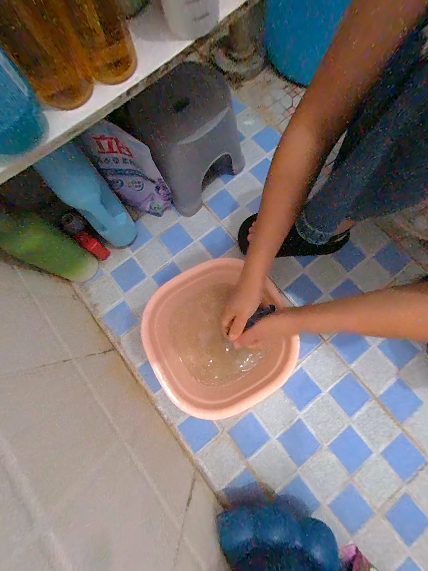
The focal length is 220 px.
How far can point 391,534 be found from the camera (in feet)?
1.415

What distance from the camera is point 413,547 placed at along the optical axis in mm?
430

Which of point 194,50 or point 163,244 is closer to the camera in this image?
point 194,50

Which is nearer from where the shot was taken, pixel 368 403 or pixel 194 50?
pixel 194 50

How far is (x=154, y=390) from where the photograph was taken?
507 millimetres

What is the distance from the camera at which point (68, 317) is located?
1.680 ft

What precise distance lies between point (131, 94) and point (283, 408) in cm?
60.9

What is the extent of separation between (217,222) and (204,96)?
10.28 inches

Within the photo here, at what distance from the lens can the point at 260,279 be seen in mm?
538

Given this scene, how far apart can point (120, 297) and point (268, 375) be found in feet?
1.254

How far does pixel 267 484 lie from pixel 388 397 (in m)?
0.319

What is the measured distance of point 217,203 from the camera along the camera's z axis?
593 mm

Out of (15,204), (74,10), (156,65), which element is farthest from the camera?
(15,204)

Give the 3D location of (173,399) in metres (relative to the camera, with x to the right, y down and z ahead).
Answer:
(-0.075, 0.211, 0.413)

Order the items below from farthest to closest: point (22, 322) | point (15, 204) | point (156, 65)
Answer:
point (22, 322) → point (15, 204) → point (156, 65)

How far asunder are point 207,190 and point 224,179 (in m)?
0.057

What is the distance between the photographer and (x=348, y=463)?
463 mm

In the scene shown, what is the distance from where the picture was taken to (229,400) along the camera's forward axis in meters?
0.425

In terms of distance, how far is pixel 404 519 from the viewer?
1.441 feet

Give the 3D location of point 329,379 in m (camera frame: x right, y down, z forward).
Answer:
(0.257, 0.209, 0.501)

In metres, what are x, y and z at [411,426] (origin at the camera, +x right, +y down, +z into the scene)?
(0.424, 0.303, 0.480)

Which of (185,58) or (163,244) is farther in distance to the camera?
(163,244)

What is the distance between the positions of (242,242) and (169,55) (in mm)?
345
